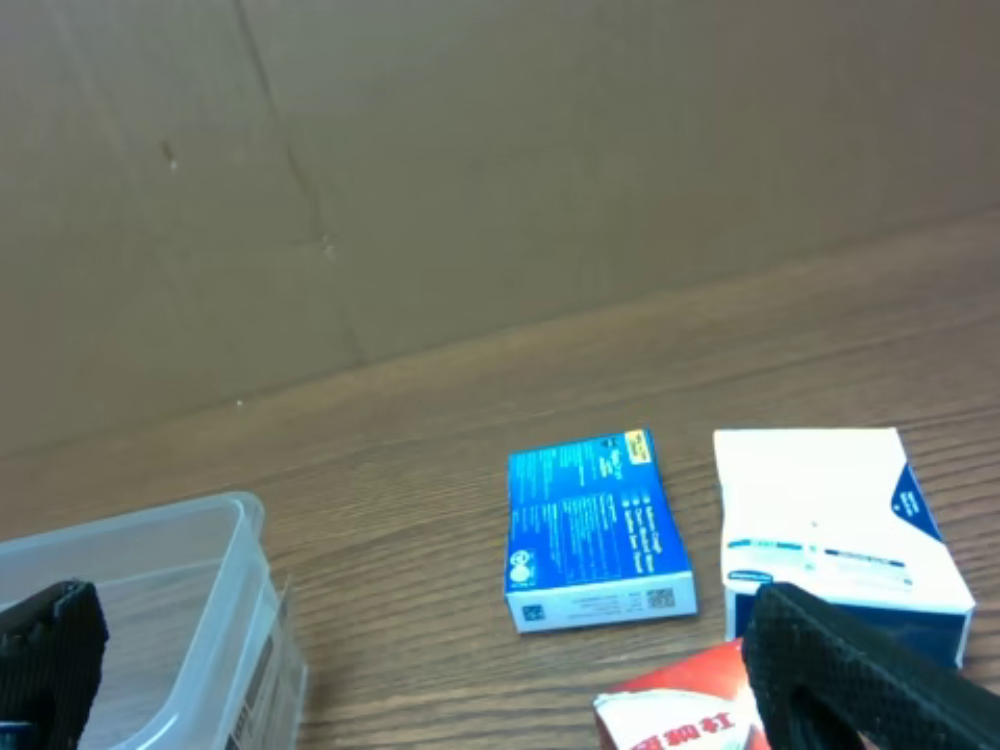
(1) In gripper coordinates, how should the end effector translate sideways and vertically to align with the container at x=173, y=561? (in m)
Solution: It's 0.116 meters left and 0.143 meters down.
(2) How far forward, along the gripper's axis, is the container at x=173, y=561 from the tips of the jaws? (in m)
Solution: Around 0.181 meters forward.
